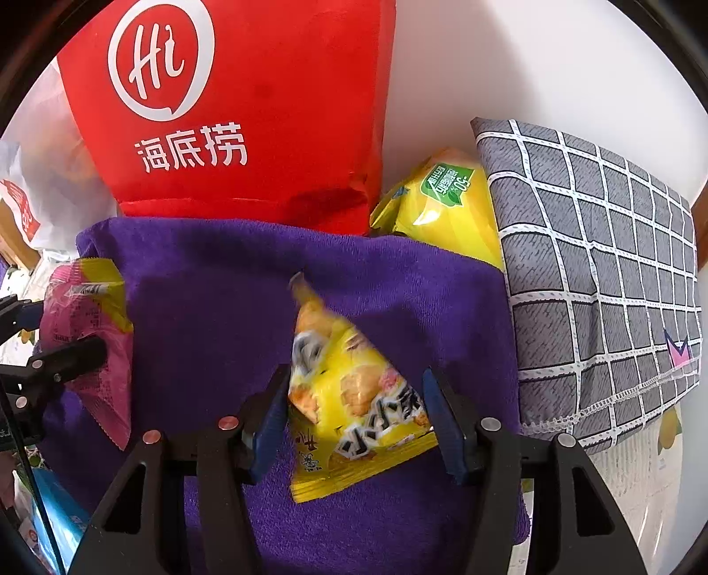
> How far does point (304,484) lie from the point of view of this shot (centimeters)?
About 9.5 cm.
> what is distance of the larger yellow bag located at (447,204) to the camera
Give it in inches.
About 6.1 in.
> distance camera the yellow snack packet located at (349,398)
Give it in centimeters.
About 9.2 cm.
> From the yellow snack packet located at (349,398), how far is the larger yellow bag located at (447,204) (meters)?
About 0.127 m.
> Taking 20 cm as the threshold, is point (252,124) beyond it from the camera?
No.
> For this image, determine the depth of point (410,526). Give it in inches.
About 3.9 in.
